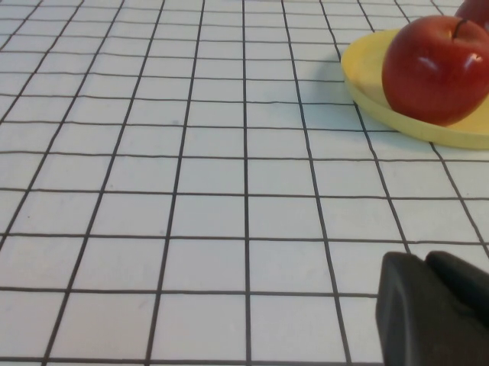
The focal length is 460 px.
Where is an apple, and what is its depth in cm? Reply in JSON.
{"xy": [435, 66], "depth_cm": 32.9}
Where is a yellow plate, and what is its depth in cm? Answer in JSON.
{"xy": [362, 57], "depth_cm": 44.9}
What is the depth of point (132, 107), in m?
0.39
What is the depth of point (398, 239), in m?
0.29
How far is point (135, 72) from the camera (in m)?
0.44
